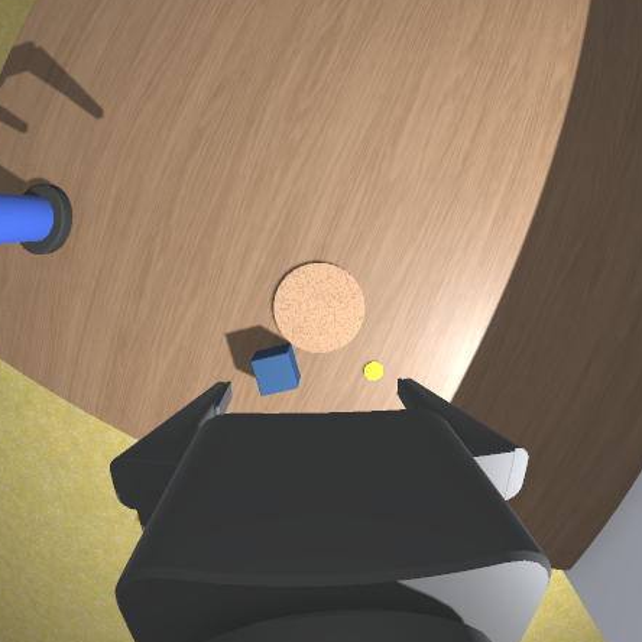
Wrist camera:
The three-part move needed to put the fingertips on the spot at (344, 7) is 4.3 centimetres to the right, 34.3 centimetres up and 26.7 centimetres forward.
Projected onto the approach axis, the distance from the fingertips to the coin located at (373, 370) comes to 26.7 centimetres.
Ignoring sideways offset, the coaster located at (318, 307) is ahead of the fingertips along the tool axis by 26.8 centimetres.
Depth-wise, along the approach, the spot at (597, 233) lies in front of the fingers by 25.0 centimetres.
In the pointing direction, the distance still to close between the jaws and the block located at (275, 369) is 23.5 centimetres.
